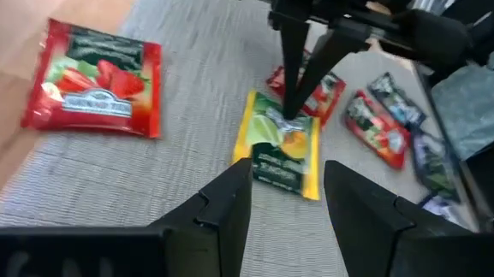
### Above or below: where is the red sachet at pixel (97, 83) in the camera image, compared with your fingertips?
above

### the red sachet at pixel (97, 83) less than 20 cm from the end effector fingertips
yes

